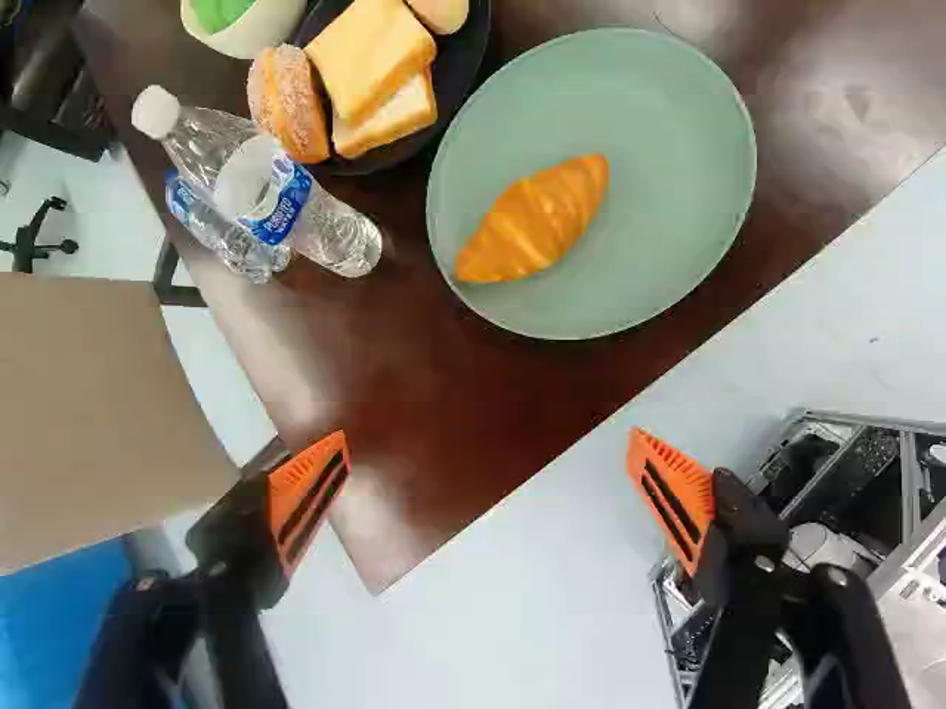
Guess the length of the croissant. [metres]
Answer: 0.126
For a 0.1 metres opening, is the croissant narrow enough? True or false?
Answer: true
Looking at the bottle near [234, 166], how wide is it in metres?
Answer: 0.061
